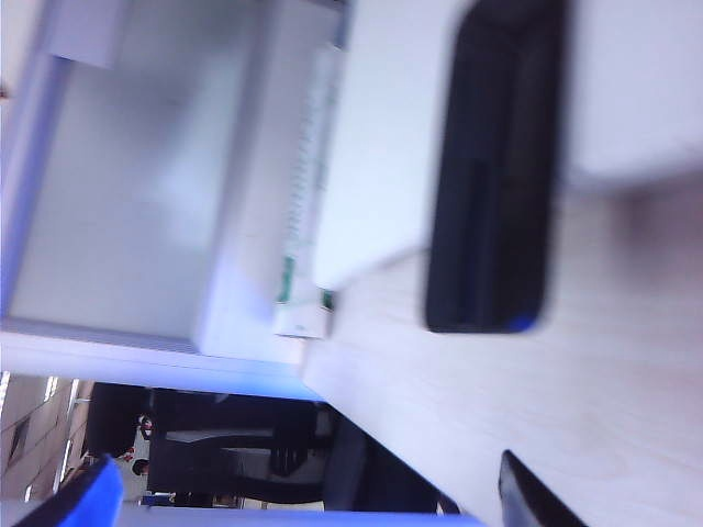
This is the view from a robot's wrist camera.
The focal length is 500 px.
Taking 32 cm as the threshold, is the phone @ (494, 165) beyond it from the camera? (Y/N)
N.
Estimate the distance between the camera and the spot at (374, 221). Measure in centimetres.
36.4
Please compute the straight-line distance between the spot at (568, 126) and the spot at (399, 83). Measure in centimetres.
21.4
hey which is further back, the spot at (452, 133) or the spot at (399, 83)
spot at (399, 83)
